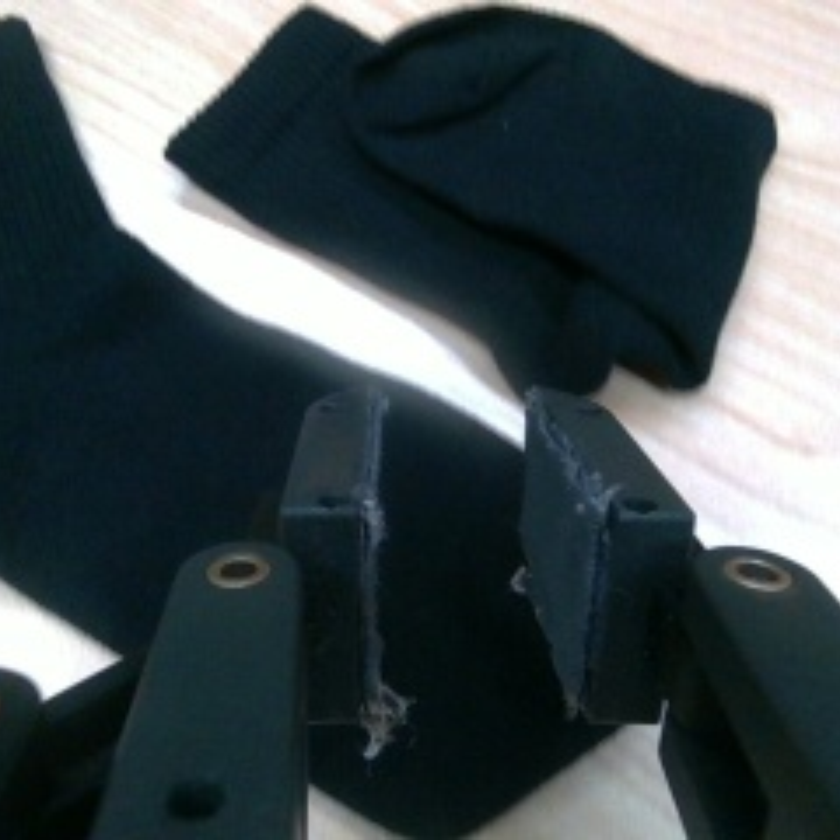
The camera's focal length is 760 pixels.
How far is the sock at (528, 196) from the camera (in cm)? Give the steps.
Real size ≈ 14.1 cm
Edges: (249, 66), (734, 292)
Size in pixels = sqrt((734 - 249)^2 + (292 - 66)^2) = 535 px
Distance from the camera = focal length * real size / size in pixels = 760 * 14.1 / 535 = 20.0 cm
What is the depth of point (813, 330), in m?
0.182
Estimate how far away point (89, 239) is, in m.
0.195
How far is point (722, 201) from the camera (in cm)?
18.6
